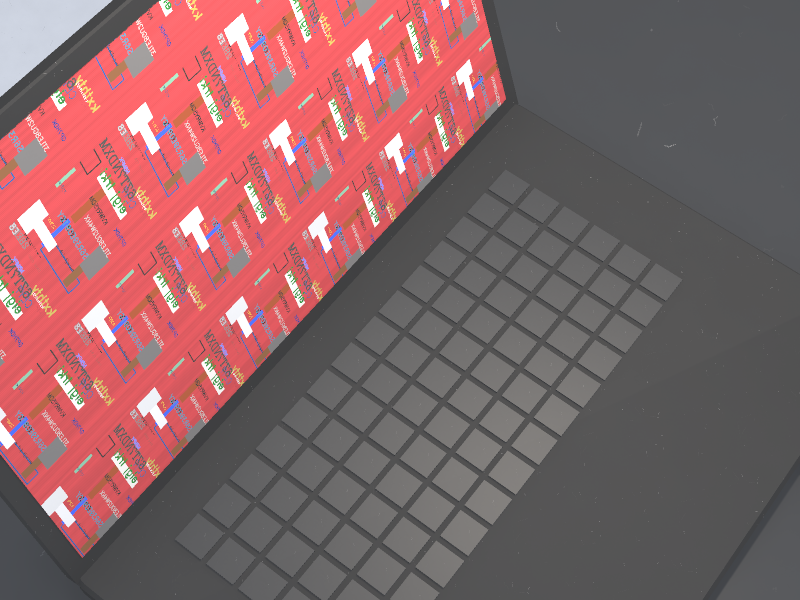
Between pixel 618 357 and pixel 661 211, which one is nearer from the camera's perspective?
pixel 618 357

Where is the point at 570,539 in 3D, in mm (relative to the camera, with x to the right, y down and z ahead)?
(79, 111, 645)

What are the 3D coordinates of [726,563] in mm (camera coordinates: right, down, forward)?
(150, 121, 641)

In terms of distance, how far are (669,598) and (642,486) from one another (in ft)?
0.180

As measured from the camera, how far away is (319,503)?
0.651m

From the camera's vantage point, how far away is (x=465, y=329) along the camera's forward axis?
69.8 centimetres

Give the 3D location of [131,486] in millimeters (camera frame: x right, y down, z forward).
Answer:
(-122, 85, 635)

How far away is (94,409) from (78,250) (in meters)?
0.077

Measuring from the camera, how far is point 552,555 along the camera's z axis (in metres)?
0.641

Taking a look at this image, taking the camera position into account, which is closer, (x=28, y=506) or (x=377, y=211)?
(x=28, y=506)

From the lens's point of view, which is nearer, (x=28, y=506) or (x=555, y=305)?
(x=28, y=506)

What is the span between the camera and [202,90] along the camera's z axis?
23.00 inches

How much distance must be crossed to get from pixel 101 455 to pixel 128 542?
0.166 feet

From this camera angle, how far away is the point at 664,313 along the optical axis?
70.6 centimetres

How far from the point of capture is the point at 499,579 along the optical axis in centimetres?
63.4

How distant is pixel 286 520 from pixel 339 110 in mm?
193

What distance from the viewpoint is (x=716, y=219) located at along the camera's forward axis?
749 mm

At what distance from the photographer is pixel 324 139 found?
655 mm

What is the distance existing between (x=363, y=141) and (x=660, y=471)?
21.3cm

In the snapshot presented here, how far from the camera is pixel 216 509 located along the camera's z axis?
64.7 cm

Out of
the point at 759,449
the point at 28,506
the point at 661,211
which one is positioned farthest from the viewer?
the point at 661,211

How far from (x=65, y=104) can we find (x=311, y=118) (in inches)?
5.57

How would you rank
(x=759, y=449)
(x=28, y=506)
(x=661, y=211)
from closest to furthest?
(x=28, y=506) < (x=759, y=449) < (x=661, y=211)
